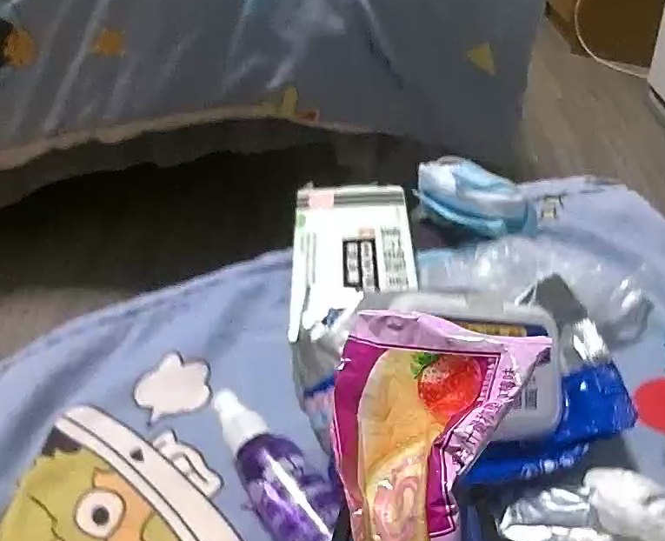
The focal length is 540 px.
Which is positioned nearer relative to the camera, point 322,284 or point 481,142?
point 322,284

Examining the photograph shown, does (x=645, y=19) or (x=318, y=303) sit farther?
(x=645, y=19)

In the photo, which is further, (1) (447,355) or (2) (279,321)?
(2) (279,321)

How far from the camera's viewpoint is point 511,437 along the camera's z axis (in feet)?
0.72

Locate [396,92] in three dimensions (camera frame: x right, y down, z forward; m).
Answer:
(0.061, -0.187, 0.537)

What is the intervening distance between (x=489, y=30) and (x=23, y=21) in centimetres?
55.2

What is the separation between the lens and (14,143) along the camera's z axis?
2.050ft

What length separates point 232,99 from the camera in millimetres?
568

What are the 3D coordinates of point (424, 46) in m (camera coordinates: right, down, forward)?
(0.084, -0.230, 0.506)

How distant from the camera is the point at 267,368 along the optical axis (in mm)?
289

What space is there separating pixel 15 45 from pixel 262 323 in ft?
1.84

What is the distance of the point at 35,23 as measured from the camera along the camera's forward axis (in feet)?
1.79

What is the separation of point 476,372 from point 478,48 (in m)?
0.48

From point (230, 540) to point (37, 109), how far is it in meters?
0.61

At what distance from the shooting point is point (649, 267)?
311 millimetres

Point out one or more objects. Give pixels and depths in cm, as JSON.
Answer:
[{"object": "blue cartoon blanket", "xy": [53, 410], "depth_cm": 27.7}, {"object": "purple spray bottle", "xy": [270, 471], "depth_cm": 21.3}, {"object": "pink Swiss roll wrapper", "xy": [418, 463], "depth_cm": 9.7}, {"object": "blue patterned cover", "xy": [114, 10], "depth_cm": 53.0}]

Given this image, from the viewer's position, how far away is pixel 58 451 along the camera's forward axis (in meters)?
0.26

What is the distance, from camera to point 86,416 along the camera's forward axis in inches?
10.72
